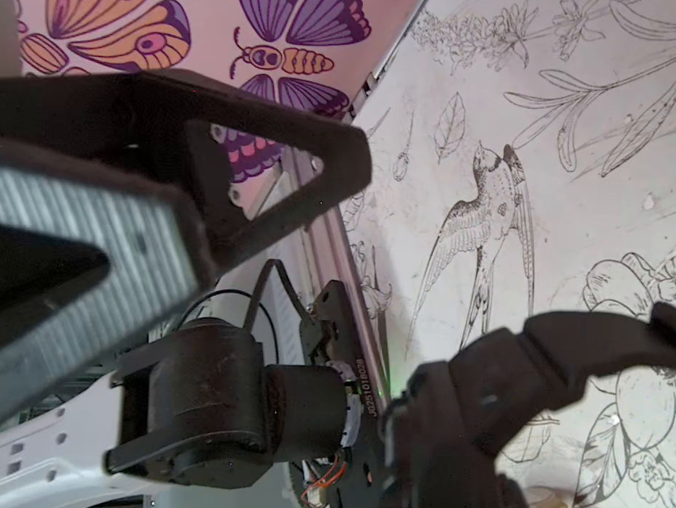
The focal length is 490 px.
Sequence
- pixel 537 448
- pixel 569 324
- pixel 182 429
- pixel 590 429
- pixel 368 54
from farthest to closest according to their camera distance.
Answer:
pixel 368 54 → pixel 182 429 → pixel 537 448 → pixel 590 429 → pixel 569 324

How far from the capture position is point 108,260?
0.081 m

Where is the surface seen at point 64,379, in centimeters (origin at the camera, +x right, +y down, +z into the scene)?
(-4.1, 1.8, 8.9)

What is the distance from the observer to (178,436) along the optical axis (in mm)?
299

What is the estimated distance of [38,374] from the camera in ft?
0.288

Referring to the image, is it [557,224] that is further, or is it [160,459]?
[160,459]

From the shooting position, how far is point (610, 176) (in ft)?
0.751

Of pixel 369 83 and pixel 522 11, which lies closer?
pixel 522 11

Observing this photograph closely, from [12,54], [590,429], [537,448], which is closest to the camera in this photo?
[12,54]

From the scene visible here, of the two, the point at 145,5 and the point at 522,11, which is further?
the point at 145,5

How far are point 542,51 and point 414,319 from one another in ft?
0.622

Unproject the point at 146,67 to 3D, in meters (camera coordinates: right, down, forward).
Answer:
(-0.174, -0.167, 0.511)

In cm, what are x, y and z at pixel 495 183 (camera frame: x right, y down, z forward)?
(10.2, -4.2, 30.0)

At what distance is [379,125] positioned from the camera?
1.433ft

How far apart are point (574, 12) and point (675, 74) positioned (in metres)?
0.083

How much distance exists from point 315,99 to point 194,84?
0.425m

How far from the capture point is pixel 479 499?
0.214 ft

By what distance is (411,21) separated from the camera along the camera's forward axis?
0.425 m

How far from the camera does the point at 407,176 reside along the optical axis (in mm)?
388

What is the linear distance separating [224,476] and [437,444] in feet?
0.934

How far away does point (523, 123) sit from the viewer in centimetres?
28.7

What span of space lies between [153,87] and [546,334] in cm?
13.5

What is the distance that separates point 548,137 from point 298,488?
1.103 ft
